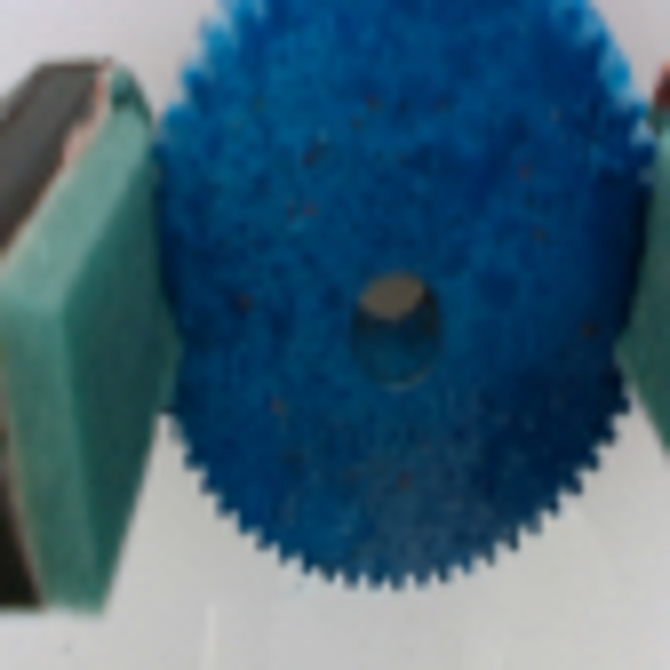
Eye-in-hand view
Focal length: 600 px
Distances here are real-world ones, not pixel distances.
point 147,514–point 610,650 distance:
28.1 cm
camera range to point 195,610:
30.1 cm
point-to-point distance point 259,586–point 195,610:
4.1 cm
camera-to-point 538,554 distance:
30.5 cm
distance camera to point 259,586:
29.6 cm
